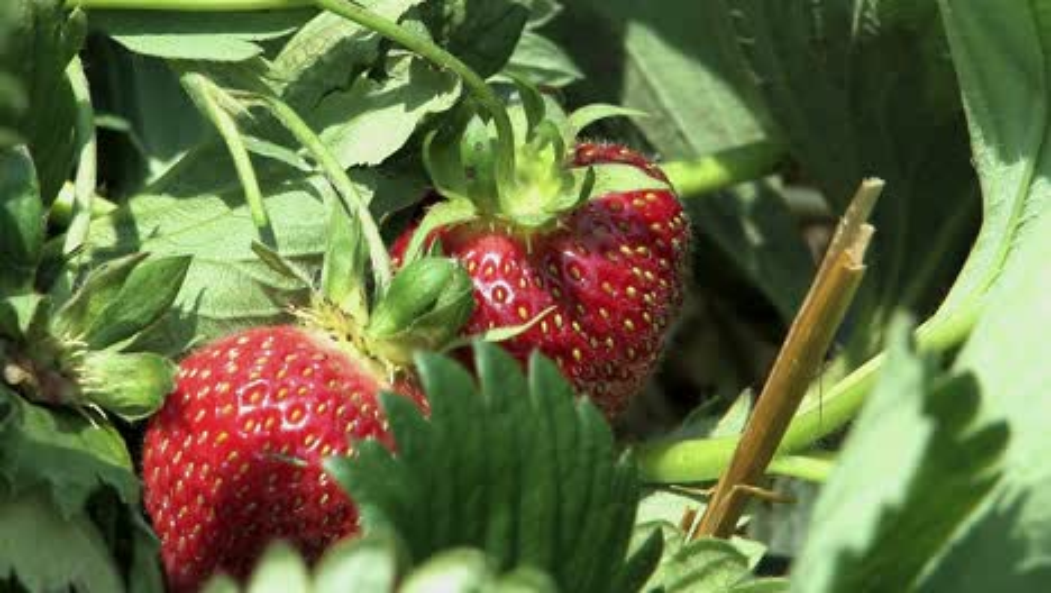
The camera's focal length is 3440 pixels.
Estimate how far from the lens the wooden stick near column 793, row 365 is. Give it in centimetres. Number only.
39.1

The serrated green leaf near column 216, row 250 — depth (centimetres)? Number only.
42.0

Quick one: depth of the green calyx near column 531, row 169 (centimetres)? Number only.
41.4

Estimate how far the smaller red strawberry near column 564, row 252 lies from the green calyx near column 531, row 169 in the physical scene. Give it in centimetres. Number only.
1.1

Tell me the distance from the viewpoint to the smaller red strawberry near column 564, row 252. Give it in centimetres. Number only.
41.7

